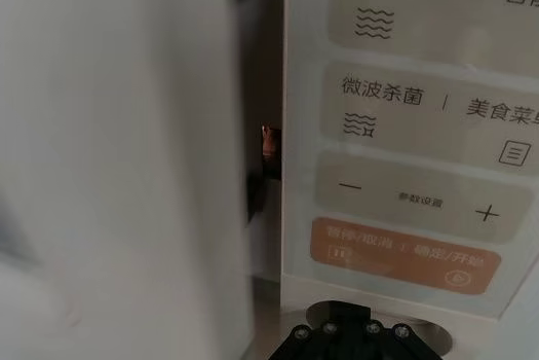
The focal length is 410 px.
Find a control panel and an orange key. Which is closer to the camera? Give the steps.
Control panel: pixel (431, 105), depth ≈ 9.6 cm
Orange key: pixel (406, 255), depth ≈ 12.9 cm
Comparison: 9.6 < 12.9
Closer to the camera: control panel
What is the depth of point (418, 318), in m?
0.149
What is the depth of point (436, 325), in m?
0.149
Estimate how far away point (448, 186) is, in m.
0.109
